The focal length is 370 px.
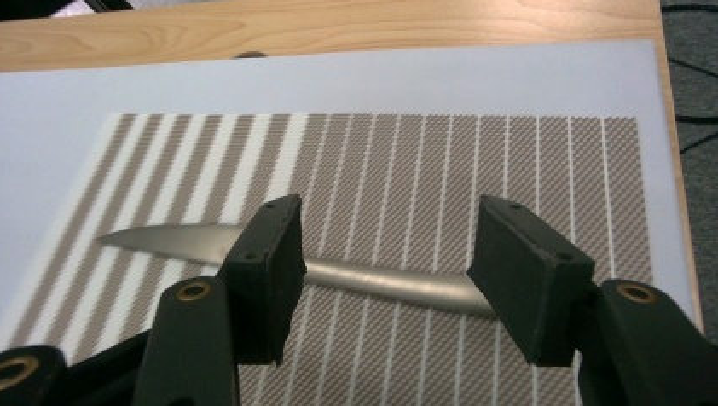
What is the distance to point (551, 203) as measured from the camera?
154 mm

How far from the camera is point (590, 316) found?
0.223 ft

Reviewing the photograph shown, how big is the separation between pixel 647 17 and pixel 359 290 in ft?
0.697

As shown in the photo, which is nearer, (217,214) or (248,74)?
(217,214)

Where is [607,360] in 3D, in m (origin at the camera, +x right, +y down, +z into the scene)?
(0.043, 0.027, 0.063)

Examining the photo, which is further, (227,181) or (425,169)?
(227,181)

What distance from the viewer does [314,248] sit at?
17.1cm

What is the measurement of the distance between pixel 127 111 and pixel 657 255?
0.977 feet

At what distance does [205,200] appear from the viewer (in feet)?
0.645

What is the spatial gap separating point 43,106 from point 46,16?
140.5 centimetres

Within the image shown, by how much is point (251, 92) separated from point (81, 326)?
153 mm

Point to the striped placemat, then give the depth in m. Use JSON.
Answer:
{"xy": [474, 161], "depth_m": 0.170}

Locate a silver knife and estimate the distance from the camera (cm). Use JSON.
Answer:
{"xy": [372, 278], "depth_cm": 15.7}

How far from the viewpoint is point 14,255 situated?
8.61 inches

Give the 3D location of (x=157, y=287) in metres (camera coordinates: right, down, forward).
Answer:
(-0.099, 0.042, 0.182)

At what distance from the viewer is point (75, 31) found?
348 millimetres

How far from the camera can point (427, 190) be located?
0.170 m

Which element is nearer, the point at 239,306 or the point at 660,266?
the point at 239,306

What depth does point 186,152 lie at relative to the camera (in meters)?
0.215
